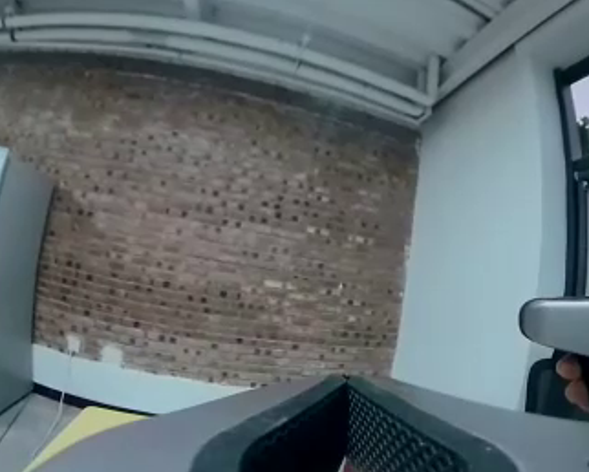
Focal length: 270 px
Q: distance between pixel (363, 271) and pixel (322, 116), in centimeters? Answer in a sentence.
The 3D distance between pixel (363, 271) and pixel (322, 116) comes to 116.9cm.
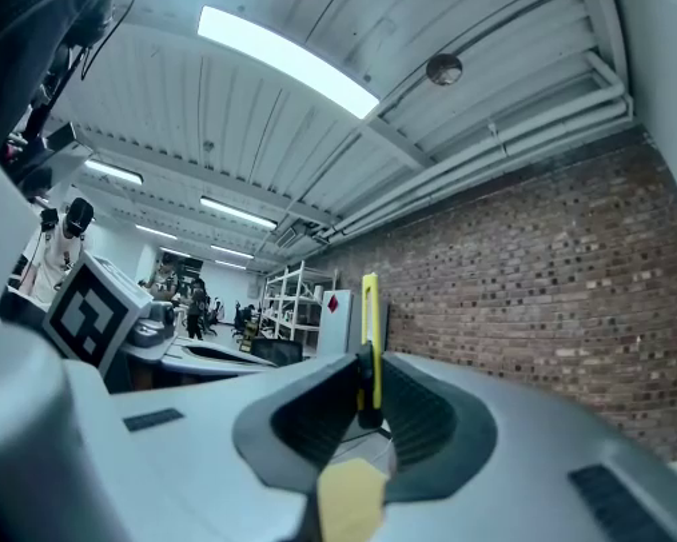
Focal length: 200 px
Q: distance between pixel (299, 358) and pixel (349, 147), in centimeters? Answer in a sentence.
The 3D distance between pixel (299, 358) and pixel (349, 147) comes to 201.3cm.
